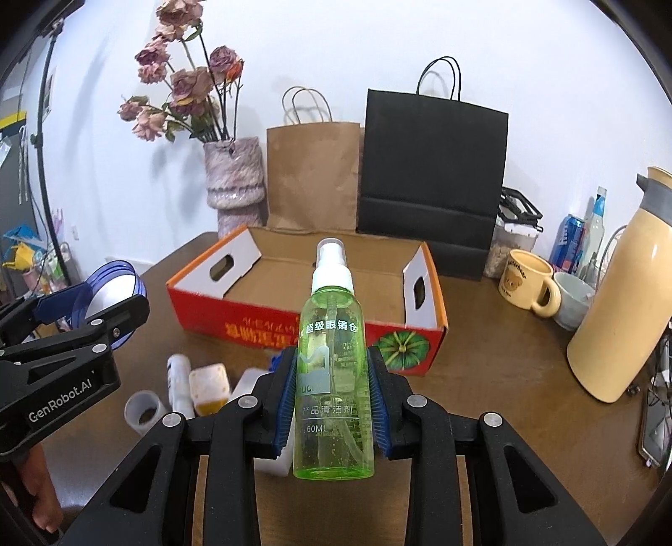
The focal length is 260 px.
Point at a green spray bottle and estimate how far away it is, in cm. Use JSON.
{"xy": [333, 369], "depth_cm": 9.4}
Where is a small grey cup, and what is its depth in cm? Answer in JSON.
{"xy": [143, 411], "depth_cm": 19.2}
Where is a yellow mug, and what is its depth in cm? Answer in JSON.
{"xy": [526, 283], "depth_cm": 34.2}
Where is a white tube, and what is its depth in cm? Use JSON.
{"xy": [178, 378], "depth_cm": 21.0}
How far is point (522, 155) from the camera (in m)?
0.39
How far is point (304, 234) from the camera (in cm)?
44.3
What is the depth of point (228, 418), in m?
0.07
